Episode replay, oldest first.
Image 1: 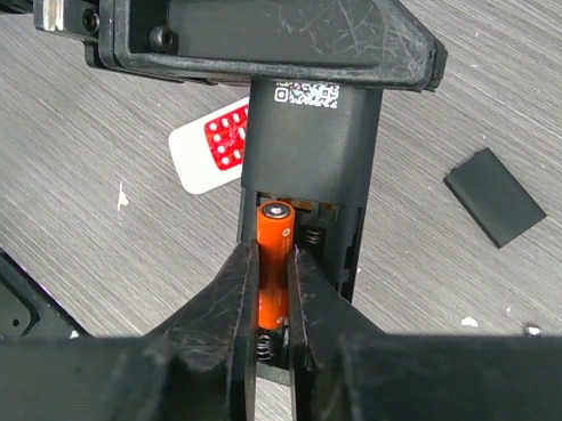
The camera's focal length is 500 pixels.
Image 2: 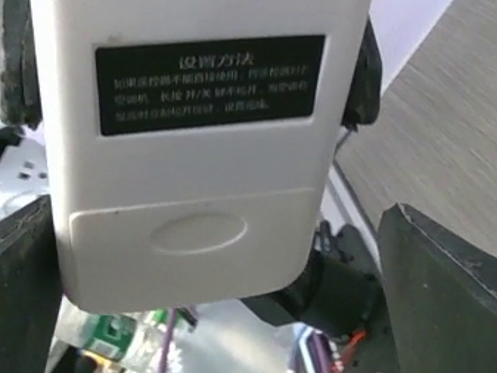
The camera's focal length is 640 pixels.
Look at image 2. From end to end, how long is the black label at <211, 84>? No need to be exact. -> Measured along its longest side, the black label at <211, 84> is about 4 cm.
